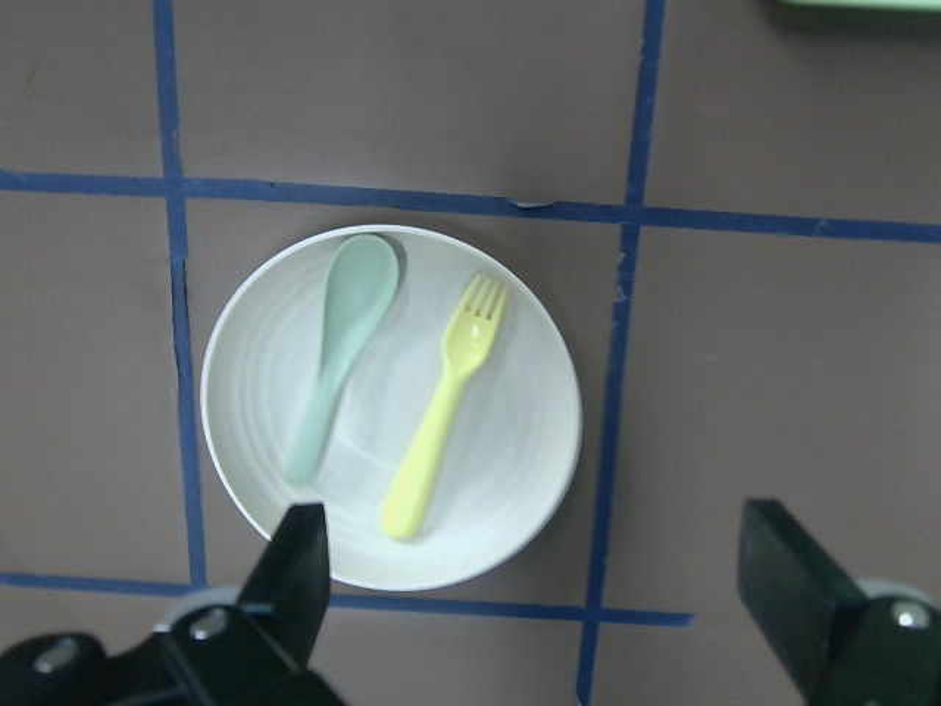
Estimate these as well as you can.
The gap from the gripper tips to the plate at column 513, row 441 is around 9.4 in.
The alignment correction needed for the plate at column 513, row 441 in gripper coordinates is 0.1 in right and 2.5 in down.
